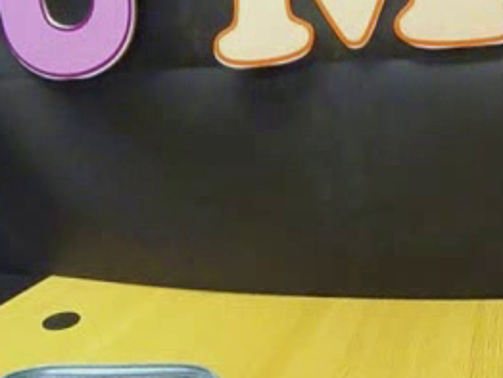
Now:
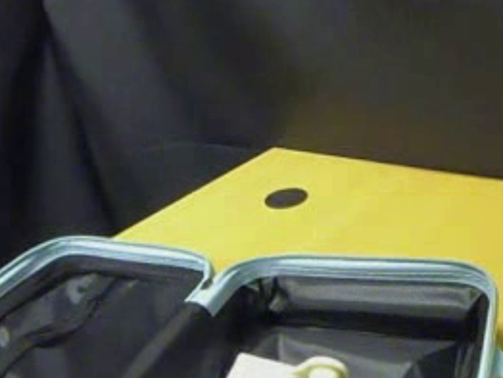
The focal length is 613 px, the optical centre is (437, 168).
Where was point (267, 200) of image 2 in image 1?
[45, 323]
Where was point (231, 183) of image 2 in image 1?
[13, 308]
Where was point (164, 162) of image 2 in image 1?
out of view
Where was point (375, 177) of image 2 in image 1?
[138, 299]
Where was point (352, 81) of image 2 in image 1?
[107, 209]
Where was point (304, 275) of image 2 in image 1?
out of view
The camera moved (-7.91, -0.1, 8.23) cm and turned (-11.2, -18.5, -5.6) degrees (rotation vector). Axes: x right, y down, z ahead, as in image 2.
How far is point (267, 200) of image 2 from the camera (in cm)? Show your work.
Match in image 1: (45, 323)
Lens distortion: too large to triangulate
Estimated depth: about 76.4 cm
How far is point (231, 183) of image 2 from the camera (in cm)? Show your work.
Match in image 1: (13, 308)
Lens distortion: too large to triangulate
Estimated depth: about 83.1 cm
